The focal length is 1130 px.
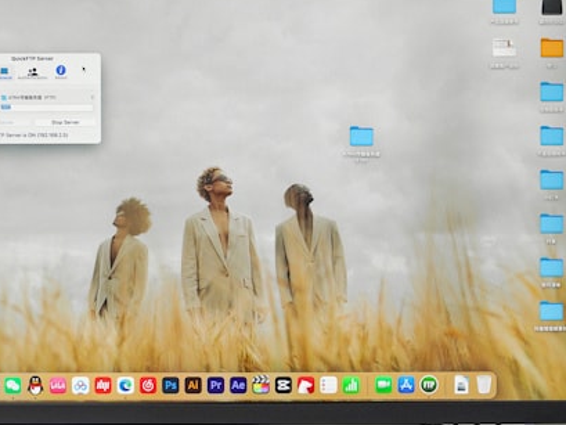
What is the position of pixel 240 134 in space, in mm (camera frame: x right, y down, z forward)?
(-37, -65, 963)

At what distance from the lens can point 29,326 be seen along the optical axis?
3.07 ft

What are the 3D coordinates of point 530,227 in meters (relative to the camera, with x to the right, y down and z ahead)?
(0.21, 0.01, 0.97)

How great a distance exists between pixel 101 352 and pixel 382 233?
0.84 feet

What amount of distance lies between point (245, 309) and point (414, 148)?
0.20m

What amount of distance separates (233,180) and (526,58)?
0.87 feet

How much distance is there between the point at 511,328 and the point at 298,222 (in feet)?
0.66

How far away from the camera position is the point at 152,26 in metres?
0.96

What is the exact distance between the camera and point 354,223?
0.96 metres

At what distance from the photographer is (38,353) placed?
3.06 feet

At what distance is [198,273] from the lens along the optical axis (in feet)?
3.11

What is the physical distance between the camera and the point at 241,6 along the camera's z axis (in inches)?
38.3

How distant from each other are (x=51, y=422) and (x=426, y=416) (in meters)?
0.32

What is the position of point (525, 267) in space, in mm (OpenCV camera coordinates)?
(204, 48, 973)

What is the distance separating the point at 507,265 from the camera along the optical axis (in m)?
0.97

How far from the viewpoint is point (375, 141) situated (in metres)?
0.97

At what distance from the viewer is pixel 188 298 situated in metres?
0.95

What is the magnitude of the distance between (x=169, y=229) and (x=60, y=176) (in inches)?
4.0
